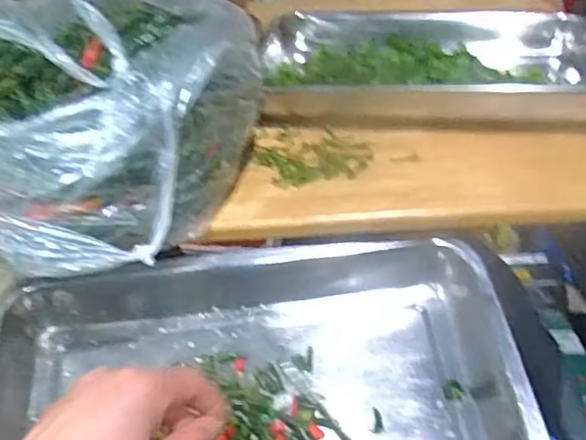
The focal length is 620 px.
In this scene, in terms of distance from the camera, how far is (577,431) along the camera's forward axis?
1004 millimetres

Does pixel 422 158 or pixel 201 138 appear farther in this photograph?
pixel 422 158

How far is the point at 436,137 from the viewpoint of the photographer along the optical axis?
595 mm

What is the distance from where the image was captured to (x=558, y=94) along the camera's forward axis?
60.1 centimetres

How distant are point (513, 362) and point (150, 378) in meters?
0.26

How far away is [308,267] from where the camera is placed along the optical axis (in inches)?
22.44

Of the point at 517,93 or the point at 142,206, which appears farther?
the point at 517,93

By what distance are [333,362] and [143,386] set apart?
21.2 centimetres

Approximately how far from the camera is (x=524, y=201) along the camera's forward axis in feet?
1.60

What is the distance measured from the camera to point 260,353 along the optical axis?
496 mm

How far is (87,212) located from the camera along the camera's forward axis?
0.43 meters

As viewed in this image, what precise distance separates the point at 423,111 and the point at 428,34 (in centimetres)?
24.2

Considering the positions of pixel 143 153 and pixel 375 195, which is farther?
pixel 375 195

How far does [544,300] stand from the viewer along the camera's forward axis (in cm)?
137.9

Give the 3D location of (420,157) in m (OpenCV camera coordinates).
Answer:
(0.113, -0.055, 0.561)

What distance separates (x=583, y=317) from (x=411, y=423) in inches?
39.44

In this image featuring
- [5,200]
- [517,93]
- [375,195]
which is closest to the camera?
[5,200]

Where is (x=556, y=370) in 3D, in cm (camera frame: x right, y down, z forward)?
(44.0, 25.4, 104.6)

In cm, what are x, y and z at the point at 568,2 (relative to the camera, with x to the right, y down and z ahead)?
(62.5, -49.1, 148.3)

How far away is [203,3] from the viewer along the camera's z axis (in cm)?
54.5

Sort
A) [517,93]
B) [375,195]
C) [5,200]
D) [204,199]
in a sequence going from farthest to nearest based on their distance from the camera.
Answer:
[517,93]
[375,195]
[204,199]
[5,200]

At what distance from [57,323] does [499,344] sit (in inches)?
13.82

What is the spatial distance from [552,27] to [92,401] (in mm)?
714
